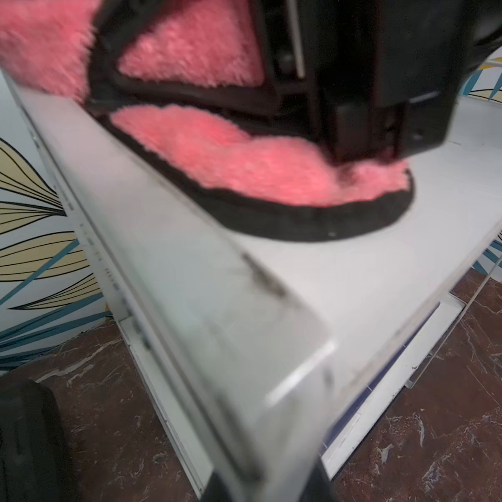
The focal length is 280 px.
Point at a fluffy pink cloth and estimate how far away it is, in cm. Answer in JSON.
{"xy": [279, 170], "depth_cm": 7.1}
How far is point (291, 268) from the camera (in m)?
0.062
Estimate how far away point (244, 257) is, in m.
0.061
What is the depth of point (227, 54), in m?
0.086
